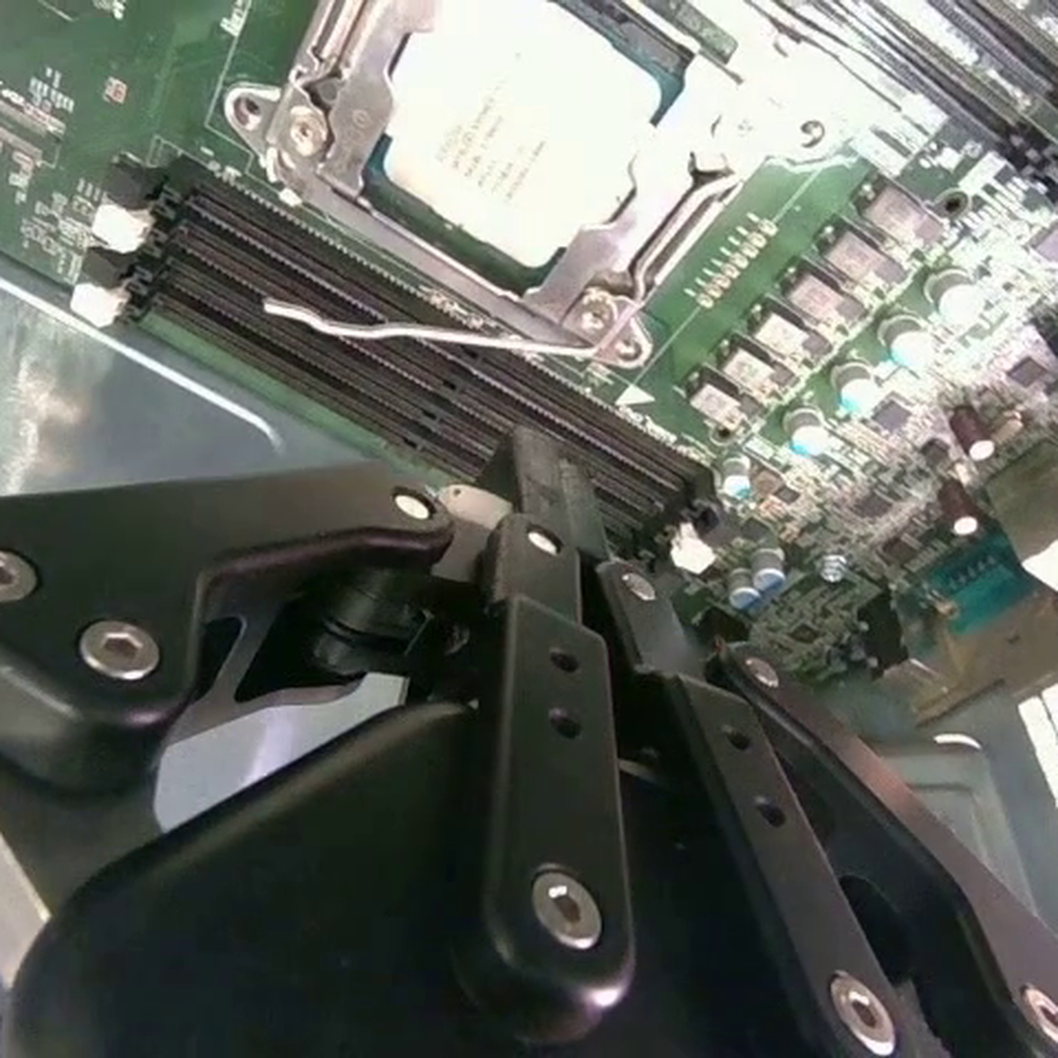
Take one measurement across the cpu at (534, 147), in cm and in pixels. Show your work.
Actual size ≈ 4.8 cm
Opposite edges: (408, 48), (612, 209)
Apparent size = sqrt((612 - 408)^2 + (209 - 48)^2) = 260 px
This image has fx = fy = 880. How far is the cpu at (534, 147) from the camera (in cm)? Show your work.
Depth = focal length * actual size / apparent size = 880 * 4.8 / 260 = 16.2 cm
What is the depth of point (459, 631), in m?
0.114
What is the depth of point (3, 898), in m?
0.066
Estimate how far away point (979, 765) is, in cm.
19.9
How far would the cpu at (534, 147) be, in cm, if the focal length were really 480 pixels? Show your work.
Depth = focal length * actual size / apparent size = 480 * 4.8 / 260 = 8.9 cm
